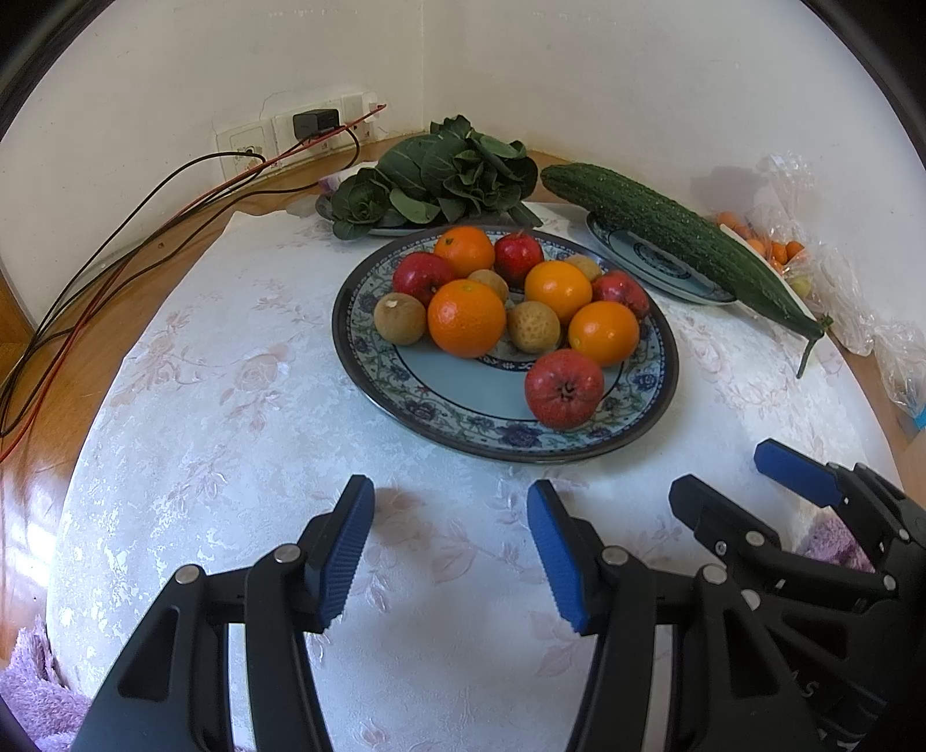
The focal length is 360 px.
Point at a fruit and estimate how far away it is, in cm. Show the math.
Location: (524, 313)
Opposite edges: (509, 335), (559, 320)
Span in pixels = √((559 − 509)² + (335 − 320)²) = 52 px
Actual span ≈ 2.4 cm
Distance = focal length × actual span ÷ span in pixels = 360 × 2.4 ÷ 52 = 16.6 cm
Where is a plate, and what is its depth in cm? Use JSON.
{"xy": [405, 400], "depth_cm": 14.0}
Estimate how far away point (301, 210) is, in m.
0.289
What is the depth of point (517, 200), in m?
0.240
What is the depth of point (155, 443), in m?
0.131
